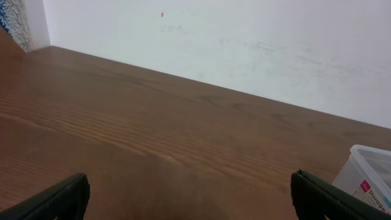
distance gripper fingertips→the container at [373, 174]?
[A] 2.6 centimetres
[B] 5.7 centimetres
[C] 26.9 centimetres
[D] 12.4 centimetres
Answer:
[C] 26.9 centimetres
